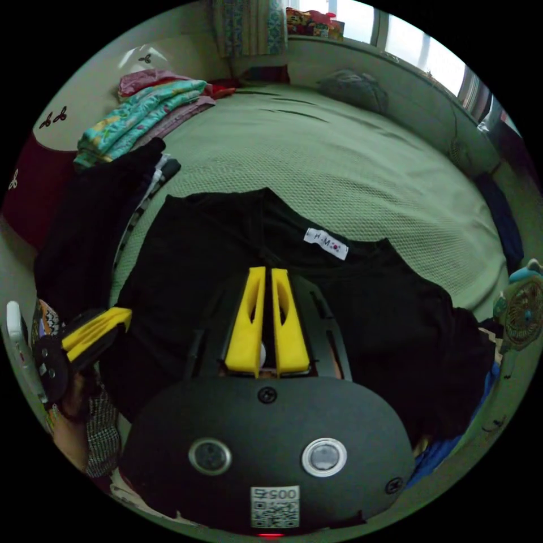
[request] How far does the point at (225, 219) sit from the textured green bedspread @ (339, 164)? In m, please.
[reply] 0.368 metres
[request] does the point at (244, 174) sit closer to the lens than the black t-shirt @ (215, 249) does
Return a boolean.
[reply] false
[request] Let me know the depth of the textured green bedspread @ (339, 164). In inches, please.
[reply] 14.9 inches
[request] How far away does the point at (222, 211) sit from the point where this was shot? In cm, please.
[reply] 29.7 centimetres
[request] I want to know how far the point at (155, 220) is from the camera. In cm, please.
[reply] 28.5 centimetres
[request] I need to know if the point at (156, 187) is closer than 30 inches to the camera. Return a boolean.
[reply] true
